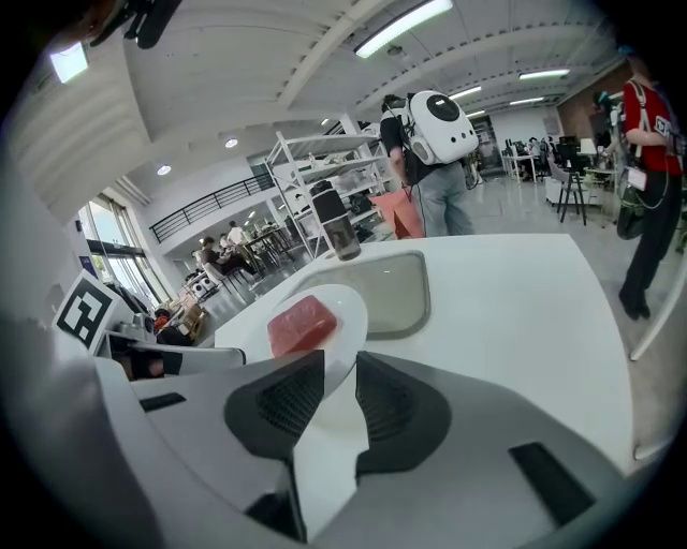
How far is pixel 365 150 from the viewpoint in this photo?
287.4 centimetres

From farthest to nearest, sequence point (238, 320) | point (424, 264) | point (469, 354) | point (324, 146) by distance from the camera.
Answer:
point (324, 146), point (238, 320), point (424, 264), point (469, 354)

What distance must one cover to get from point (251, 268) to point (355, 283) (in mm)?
3546

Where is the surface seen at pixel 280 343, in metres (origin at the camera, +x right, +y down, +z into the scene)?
(-0.055, 0.064, 0.132)

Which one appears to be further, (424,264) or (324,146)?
(324,146)

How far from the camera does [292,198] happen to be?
2177 millimetres

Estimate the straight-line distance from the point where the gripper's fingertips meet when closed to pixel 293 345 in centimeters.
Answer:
4.2

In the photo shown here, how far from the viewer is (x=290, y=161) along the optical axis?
158.1 cm

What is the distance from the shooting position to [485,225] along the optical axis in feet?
6.00

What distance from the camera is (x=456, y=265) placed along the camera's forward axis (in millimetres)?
269

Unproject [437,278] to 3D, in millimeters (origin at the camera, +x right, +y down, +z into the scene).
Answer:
(168, 11, 265)

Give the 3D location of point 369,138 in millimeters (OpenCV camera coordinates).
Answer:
(503, -2505, 2526)

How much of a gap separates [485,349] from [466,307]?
0.224 feet

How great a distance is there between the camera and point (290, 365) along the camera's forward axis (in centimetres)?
7.9

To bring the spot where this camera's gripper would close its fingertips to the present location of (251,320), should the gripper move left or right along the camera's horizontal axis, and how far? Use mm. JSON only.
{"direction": "left", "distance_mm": 261}

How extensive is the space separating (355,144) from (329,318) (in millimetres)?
3417

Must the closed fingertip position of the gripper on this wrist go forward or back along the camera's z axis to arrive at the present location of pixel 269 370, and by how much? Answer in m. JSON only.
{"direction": "back", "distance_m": 0.038}

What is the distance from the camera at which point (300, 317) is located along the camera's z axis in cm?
14.1

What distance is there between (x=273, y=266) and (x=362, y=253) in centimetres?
325.6

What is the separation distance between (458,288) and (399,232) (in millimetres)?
1433

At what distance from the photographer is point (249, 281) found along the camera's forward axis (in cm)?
327.4

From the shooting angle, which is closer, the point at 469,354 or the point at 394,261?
the point at 469,354

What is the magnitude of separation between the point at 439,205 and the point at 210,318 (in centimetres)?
338.8

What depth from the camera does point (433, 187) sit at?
0.89 meters

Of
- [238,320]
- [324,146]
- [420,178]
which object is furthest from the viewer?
[324,146]

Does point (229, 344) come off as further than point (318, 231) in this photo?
No

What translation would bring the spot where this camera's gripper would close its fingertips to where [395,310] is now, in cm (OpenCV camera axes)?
(8.8, 0.6, 13.5)
